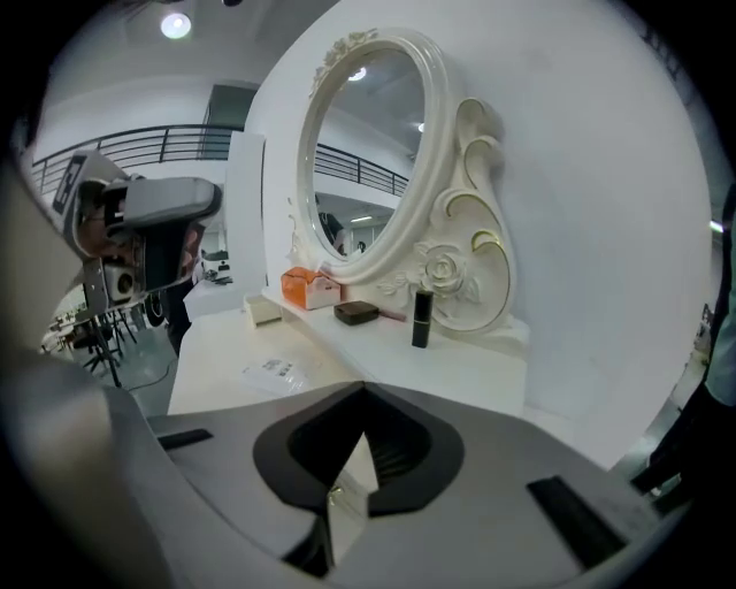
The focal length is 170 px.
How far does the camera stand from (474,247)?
0.181m

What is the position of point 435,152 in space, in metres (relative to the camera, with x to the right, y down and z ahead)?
(0.083, -0.177, 0.173)

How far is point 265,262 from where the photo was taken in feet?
3.575

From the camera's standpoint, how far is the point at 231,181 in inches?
33.02

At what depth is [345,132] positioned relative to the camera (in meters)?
1.135

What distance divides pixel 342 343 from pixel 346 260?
0.199 m

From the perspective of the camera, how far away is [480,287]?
0.606ft

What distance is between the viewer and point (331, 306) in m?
0.363

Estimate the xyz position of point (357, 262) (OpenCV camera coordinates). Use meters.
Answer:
(-0.022, -0.057, 0.315)

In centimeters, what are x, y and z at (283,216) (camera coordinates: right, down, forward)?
(-38.9, -35.2, 70.7)

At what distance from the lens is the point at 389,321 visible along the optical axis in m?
0.288

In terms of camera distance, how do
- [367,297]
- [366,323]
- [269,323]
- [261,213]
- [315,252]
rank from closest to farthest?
[366,323]
[367,297]
[315,252]
[269,323]
[261,213]

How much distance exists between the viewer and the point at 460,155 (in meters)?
0.160

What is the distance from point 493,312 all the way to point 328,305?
0.303 meters

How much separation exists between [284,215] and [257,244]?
1.678 feet

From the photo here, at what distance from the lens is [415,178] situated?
0.661 ft

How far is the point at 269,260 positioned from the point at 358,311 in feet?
3.258

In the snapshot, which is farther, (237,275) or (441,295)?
(237,275)

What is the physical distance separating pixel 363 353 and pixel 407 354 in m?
0.052

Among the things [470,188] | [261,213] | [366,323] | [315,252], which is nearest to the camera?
[470,188]

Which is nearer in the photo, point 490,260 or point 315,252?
point 490,260

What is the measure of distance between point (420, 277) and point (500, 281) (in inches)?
4.19

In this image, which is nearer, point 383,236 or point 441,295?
point 441,295
